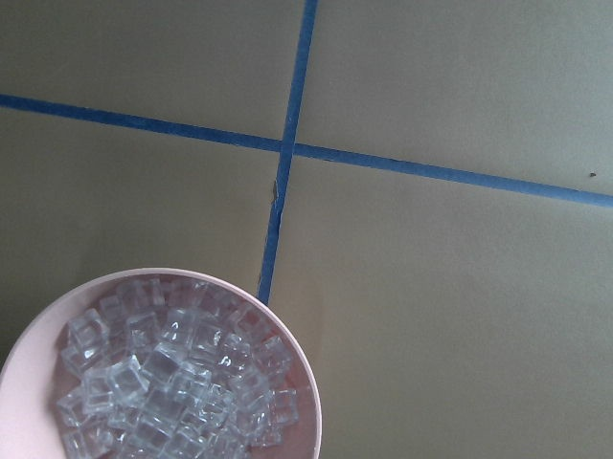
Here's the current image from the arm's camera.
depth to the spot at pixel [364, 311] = 0.374 m.
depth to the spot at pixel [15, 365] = 0.273 m.
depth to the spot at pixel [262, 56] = 0.361 m.
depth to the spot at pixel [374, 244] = 0.372 m.
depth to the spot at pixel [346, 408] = 0.377 m.
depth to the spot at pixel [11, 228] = 0.358 m.
